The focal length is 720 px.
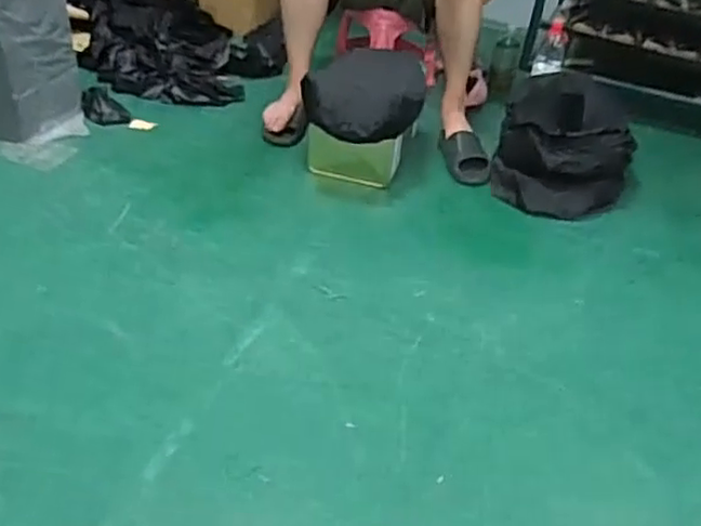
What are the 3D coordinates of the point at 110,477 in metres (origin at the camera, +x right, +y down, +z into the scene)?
(-0.379, 0.340, 1.144)

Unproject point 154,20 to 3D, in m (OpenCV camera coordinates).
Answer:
(-0.656, -0.812, 2.413)

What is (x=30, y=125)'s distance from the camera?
184.8 cm

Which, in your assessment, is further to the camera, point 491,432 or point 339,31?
point 339,31

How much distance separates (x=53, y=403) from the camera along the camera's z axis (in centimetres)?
124.9

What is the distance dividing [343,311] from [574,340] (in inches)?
19.28

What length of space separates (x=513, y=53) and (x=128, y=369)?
5.719 ft

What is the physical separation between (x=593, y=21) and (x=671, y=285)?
3.680 feet

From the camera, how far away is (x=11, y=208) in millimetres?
1616

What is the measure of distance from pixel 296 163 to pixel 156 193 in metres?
0.39

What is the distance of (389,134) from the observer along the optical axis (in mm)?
1759

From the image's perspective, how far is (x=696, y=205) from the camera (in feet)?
6.43

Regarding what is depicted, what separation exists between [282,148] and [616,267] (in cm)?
91.8

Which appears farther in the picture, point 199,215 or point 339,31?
point 339,31

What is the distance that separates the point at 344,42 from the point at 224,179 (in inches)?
32.13

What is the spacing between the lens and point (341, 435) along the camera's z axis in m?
1.26

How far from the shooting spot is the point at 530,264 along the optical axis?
170.3cm

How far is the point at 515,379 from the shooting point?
140.3cm

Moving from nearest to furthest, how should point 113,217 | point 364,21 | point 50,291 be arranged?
point 50,291, point 113,217, point 364,21

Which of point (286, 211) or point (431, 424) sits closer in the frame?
point (431, 424)

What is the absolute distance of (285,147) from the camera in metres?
1.97

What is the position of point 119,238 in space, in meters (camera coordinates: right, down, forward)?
(-0.512, -0.054, 1.605)

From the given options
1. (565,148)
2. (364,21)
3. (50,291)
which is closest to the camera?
(50,291)
